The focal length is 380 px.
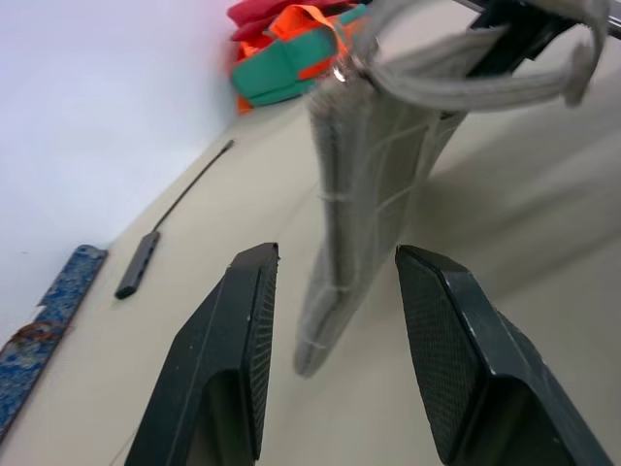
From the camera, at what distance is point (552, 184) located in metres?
0.215

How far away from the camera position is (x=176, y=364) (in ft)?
0.200

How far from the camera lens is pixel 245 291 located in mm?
72

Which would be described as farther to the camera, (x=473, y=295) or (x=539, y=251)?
(x=539, y=251)

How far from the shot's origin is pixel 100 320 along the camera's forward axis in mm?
417

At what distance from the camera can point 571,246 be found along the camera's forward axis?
7.16 inches

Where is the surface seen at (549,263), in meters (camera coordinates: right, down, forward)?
(0.116, 0.014, 0.181)

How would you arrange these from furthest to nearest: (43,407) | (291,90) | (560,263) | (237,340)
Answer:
1. (291,90)
2. (43,407)
3. (560,263)
4. (237,340)

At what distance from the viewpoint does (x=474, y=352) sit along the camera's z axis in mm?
60

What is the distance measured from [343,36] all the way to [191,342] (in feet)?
2.137

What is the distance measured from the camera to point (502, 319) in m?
0.065

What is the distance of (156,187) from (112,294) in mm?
254

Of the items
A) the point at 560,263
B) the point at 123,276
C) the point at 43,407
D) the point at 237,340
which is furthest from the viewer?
the point at 123,276

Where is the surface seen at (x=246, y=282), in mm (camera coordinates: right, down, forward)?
(-12, 9, 75)

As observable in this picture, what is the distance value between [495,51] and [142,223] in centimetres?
55.2

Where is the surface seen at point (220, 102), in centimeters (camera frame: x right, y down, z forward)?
(-17.1, -25.6, 74.2)

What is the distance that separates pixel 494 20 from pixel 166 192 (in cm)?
57.9

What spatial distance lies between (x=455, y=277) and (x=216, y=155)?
61.1cm

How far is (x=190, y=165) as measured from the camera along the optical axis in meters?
0.701

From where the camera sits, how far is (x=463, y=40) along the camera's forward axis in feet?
0.501

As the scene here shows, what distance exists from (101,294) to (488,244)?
449 mm

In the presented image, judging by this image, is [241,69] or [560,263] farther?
[241,69]

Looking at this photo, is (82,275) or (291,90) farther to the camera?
(291,90)
